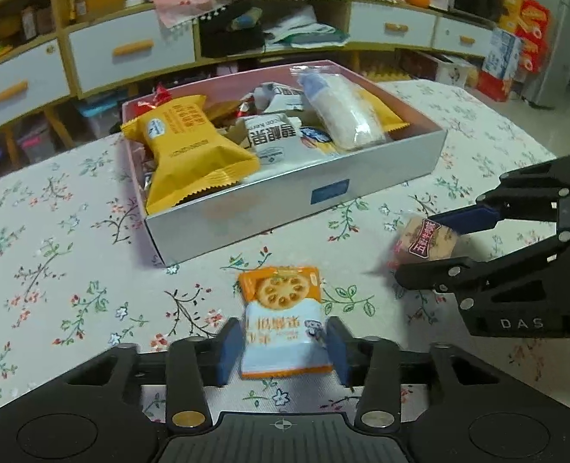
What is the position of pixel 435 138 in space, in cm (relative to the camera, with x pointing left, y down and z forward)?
(-12.7, -8.0, 24.6)

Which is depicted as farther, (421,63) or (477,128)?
(421,63)

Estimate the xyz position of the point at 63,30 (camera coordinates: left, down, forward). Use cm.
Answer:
(60.4, -56.3, 59.7)

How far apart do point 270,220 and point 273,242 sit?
1.5cm

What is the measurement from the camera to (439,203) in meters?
0.253

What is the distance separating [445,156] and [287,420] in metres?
0.327

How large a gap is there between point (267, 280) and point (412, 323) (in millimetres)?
92

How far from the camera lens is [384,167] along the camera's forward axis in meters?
0.239

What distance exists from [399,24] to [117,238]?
130.9 centimetres

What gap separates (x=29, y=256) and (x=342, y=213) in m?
0.258

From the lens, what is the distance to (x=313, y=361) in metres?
0.154

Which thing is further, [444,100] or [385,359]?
[444,100]

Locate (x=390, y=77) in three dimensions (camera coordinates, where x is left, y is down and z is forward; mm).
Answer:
(-473, -694, 1279)

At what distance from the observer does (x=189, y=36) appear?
0.797m

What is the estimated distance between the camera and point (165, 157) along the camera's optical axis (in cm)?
18.1

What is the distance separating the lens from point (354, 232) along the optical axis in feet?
0.751

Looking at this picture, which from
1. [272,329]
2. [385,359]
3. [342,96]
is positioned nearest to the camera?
[385,359]

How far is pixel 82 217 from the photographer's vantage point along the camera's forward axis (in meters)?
0.235

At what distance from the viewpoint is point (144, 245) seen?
21.7cm

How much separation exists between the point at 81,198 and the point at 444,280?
29.2cm

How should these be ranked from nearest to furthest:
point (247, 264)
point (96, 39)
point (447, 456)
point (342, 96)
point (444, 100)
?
point (447, 456), point (247, 264), point (342, 96), point (444, 100), point (96, 39)

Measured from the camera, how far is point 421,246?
18.4 cm

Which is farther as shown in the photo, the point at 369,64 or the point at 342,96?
the point at 369,64
